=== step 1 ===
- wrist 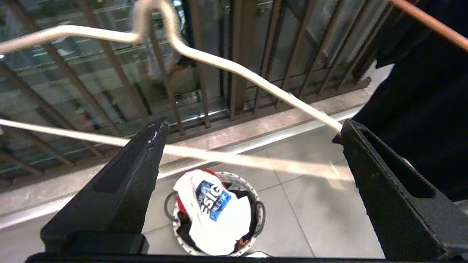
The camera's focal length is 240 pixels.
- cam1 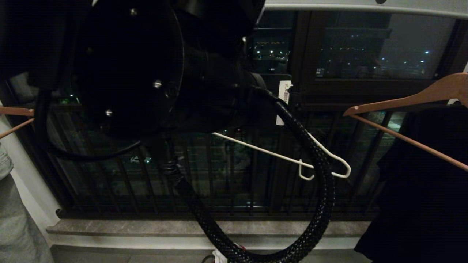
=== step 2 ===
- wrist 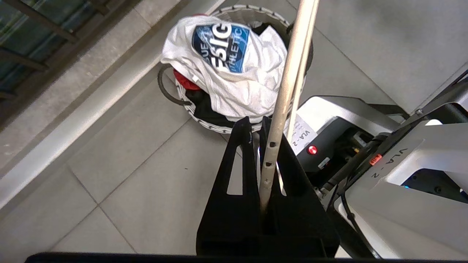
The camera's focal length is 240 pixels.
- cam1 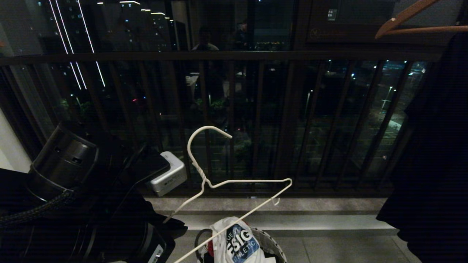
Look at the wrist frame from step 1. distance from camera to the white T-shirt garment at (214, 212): 0.959 metres
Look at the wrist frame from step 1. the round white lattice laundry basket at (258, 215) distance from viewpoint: 1.012 metres
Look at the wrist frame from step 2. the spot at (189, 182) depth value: 1.036 metres
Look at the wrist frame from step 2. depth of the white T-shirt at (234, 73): 0.591 metres
